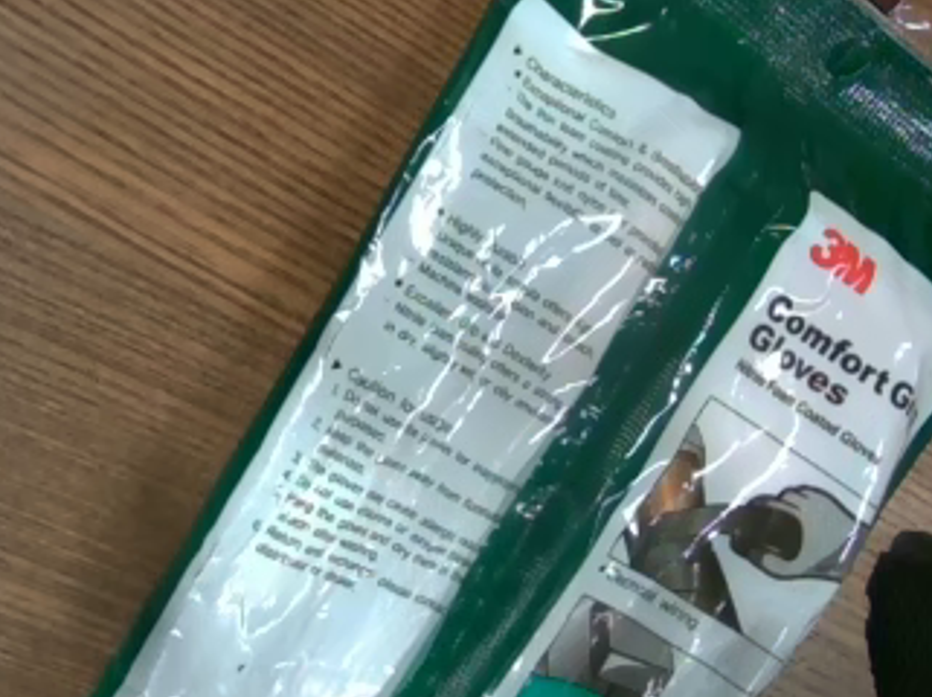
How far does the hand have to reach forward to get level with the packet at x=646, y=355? 3.5 in.
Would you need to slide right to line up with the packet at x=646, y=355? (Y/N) Y.
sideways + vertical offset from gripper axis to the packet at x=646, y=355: Right by 2.1 in, down by 1.0 in.
